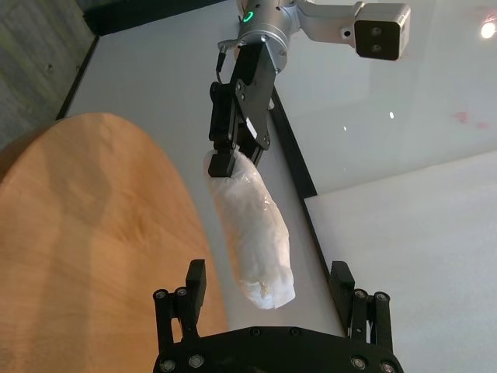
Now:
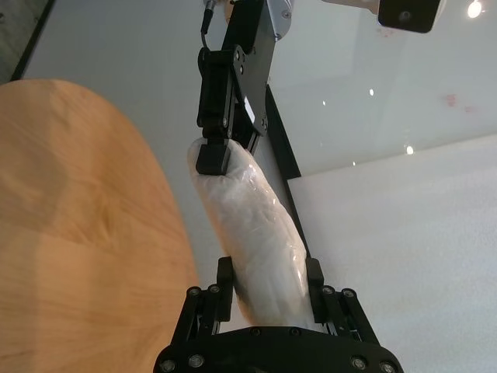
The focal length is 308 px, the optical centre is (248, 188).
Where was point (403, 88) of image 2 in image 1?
[414, 108]
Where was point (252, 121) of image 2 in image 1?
[254, 137]
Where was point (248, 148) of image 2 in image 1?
[252, 159]
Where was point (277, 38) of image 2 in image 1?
[277, 71]
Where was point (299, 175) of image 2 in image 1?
[315, 193]
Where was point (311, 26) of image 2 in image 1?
[323, 56]
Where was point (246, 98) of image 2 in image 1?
[248, 118]
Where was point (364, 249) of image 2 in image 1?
[380, 262]
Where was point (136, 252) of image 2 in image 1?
[164, 257]
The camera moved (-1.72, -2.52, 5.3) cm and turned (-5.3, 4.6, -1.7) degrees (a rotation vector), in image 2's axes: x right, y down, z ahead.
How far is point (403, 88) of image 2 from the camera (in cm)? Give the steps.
Match in image 1: (414, 108)
Lens distortion: small
With the camera's turn undone = (414, 108) rotated by (5.3, -4.6, 1.7) degrees = (390, 85)
Disparity in x = 390 - 403 = -13 px
Pixels from centre = 390 - 248 = 142 px
Depth = (focal length * move right - pixels from centre * move ahead) / disparity = (308 * (-1.72) - 142 * 5.3) / (-13) = (-529.76 - 752.6) / (-13) = -1282.36 / (-13) = 98.6 cm
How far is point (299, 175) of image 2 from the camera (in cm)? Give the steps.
Match in image 1: (315, 193)
Lens distortion: small
With the camera's turn undone = (315, 193) rotated by (5.3, -4.6, 1.7) degrees = (290, 166)
Disparity in x = 290 - 299 = -9 px, too small to triangulate
Depth: about 82.8 cm
